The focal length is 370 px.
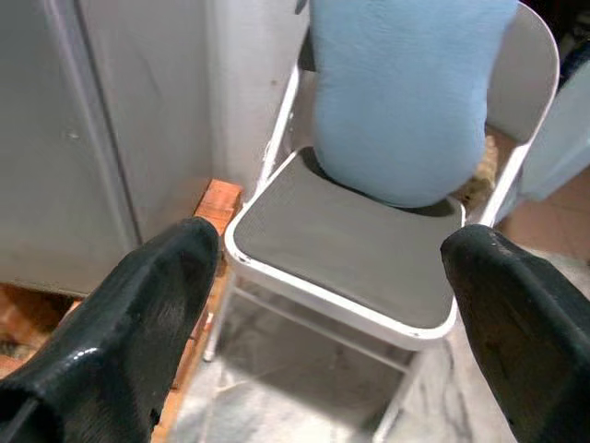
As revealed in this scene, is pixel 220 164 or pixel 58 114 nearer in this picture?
pixel 58 114

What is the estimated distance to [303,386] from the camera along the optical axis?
84.5 centimetres

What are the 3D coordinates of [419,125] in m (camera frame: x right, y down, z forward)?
(0.199, -0.146, 0.592)

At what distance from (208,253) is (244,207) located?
1.865ft

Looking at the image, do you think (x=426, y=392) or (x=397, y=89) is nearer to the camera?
(x=397, y=89)

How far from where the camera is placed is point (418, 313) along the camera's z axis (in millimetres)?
532

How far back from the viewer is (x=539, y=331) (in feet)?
0.21

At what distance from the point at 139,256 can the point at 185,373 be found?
2.788 feet

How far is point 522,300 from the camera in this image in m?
0.07

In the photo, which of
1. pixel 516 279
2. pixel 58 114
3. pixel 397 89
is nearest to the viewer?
pixel 516 279

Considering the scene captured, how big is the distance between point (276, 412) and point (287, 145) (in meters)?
0.57

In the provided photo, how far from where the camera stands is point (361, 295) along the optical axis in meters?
0.54

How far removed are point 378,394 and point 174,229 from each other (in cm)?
88.8

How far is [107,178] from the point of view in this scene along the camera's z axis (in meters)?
0.50

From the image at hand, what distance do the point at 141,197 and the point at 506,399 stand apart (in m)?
0.61

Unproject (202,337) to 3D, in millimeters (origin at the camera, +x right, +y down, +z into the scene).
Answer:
(-219, 284, 875)

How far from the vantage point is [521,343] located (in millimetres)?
69

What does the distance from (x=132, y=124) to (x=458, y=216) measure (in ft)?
1.92

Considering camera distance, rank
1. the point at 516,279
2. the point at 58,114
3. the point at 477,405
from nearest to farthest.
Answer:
the point at 516,279 < the point at 58,114 < the point at 477,405

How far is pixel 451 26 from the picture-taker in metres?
0.51

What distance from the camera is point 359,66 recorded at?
1.925 ft

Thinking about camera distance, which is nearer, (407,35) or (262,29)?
(407,35)

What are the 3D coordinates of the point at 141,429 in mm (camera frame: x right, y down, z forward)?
(-28, 39, 67)
